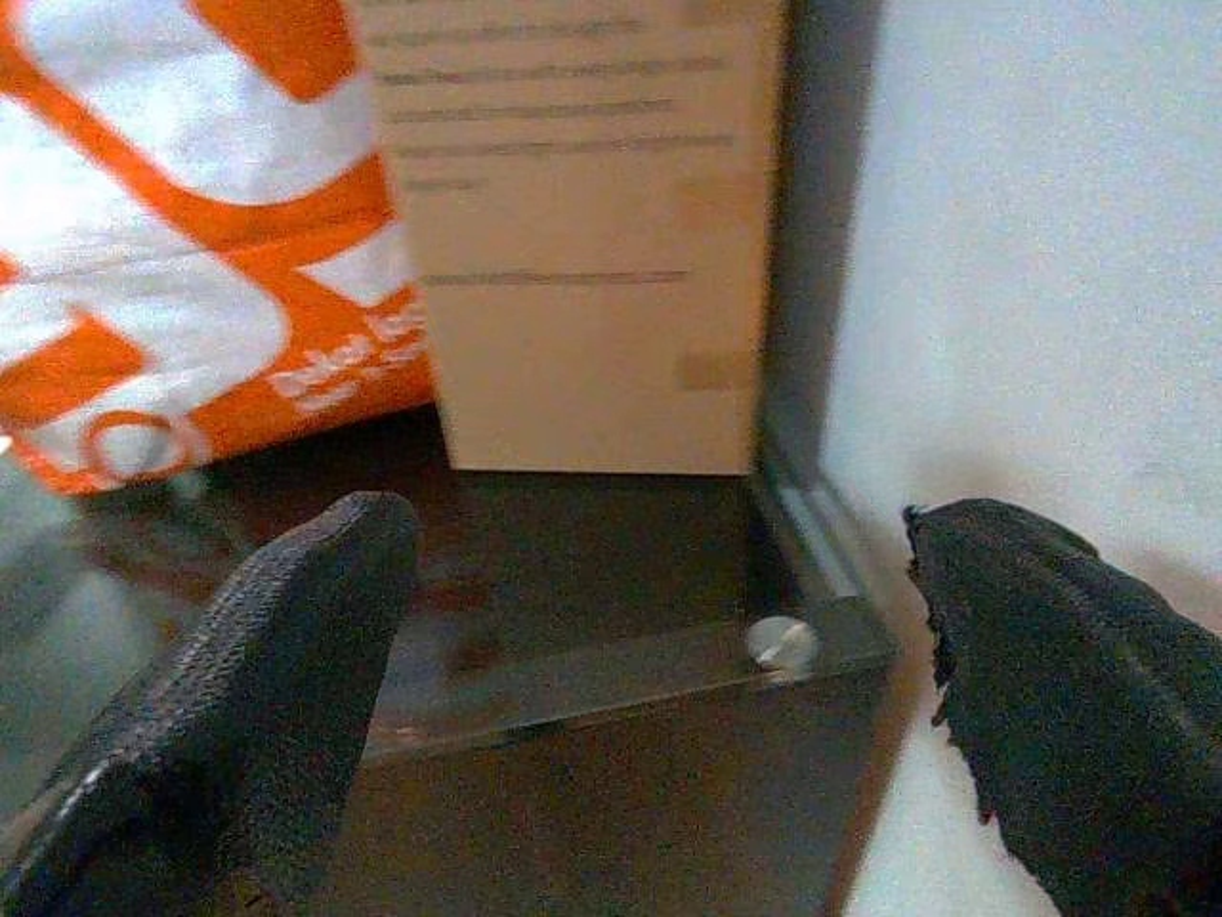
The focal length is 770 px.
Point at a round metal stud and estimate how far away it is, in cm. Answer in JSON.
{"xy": [781, 642], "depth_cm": 35.4}
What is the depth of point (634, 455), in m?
0.43
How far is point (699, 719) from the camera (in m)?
0.34
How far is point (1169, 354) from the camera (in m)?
0.21
